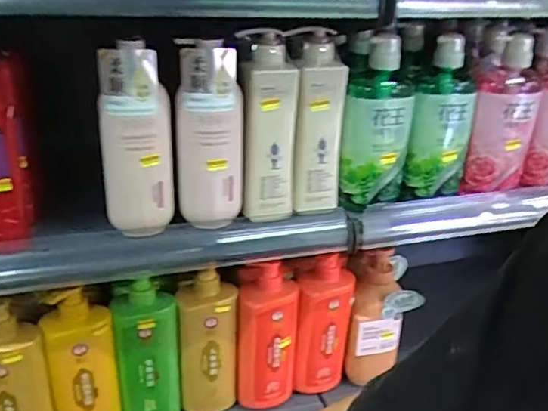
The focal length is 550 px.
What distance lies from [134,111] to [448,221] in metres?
0.45

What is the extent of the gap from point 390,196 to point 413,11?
23.7 cm

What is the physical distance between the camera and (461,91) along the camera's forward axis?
2.367ft

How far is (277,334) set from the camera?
79.2 centimetres

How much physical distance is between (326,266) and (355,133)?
0.22 m

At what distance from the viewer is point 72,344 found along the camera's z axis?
0.69 m

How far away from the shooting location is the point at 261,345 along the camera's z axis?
2.604ft

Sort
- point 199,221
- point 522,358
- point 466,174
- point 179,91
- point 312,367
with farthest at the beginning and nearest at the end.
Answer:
point 312,367
point 466,174
point 199,221
point 179,91
point 522,358

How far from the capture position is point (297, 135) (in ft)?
2.16

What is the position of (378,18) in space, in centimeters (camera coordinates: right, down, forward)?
(11.5, -20.7, 61.1)

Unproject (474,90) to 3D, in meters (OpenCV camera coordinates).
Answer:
(0.262, -0.151, 0.725)

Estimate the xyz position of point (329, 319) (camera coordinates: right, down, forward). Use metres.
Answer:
(0.081, 0.167, 0.815)

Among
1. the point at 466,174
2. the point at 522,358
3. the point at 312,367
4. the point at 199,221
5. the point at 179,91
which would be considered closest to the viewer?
the point at 522,358

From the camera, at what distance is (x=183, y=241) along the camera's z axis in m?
0.65

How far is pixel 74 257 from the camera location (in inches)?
24.10

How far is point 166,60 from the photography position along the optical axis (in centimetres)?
56.0

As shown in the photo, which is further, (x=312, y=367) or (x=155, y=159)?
(x=312, y=367)

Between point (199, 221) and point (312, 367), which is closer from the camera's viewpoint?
point (199, 221)

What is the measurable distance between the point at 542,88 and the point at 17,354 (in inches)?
29.63

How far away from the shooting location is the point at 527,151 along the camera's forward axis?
2.549 ft

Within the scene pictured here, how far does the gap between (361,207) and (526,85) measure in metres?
0.28

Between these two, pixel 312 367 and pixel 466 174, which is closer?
pixel 466 174

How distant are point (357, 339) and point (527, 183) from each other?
1.118 ft
